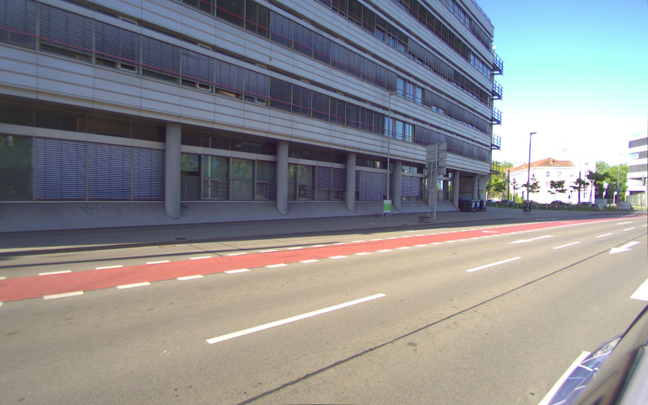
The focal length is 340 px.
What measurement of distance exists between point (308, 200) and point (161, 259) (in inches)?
496

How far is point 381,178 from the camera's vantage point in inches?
1028

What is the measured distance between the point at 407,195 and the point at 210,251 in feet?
73.9

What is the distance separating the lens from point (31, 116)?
458 inches

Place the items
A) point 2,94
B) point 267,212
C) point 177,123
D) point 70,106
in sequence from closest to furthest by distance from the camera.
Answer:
point 2,94, point 70,106, point 177,123, point 267,212

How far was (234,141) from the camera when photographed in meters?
17.1

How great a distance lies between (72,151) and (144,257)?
262 inches

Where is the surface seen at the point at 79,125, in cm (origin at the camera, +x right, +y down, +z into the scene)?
(-900, -262, 1253)

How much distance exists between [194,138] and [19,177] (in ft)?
21.0

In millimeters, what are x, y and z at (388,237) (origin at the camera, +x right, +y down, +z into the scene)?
(2820, 1522, 13683)

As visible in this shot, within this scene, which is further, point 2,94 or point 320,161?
point 320,161

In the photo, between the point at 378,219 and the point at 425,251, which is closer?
the point at 425,251

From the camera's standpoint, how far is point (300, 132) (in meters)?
18.4

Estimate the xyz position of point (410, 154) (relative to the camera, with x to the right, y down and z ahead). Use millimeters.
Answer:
(7342, -3431, 26942)

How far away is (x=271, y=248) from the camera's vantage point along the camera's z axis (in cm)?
1040

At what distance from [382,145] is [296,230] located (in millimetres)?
11830

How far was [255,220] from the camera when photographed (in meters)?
16.9

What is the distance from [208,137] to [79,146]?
17.2ft

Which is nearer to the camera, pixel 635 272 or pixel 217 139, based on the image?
pixel 635 272

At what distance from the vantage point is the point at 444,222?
72.7ft

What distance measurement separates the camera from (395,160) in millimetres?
27026

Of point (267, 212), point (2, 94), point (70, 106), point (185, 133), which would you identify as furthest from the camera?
point (267, 212)

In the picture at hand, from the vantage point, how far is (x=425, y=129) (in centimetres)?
2880
